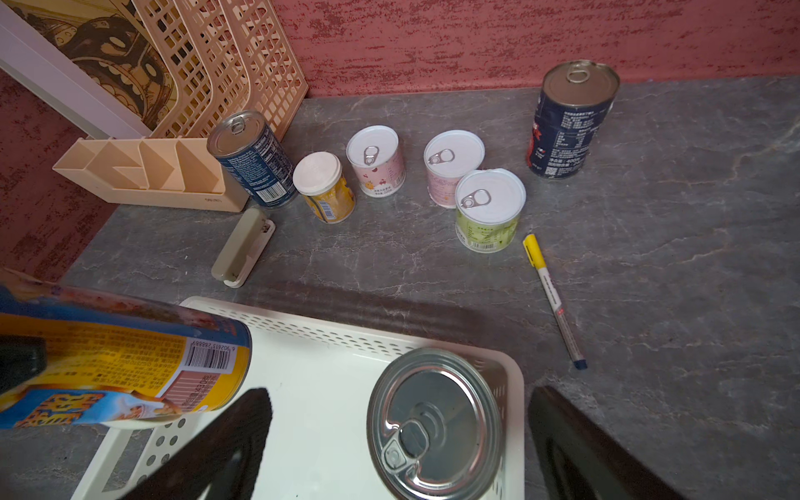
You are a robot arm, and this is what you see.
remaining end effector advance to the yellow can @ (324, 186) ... 29 cm
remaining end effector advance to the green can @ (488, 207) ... 23 cm
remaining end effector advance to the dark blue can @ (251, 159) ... 32 cm
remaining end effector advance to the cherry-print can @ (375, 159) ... 33 cm
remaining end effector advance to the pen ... 18 cm
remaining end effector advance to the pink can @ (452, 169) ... 29 cm
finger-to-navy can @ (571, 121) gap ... 34 cm
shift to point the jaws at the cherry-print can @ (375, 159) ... Left 3 cm / up 1 cm
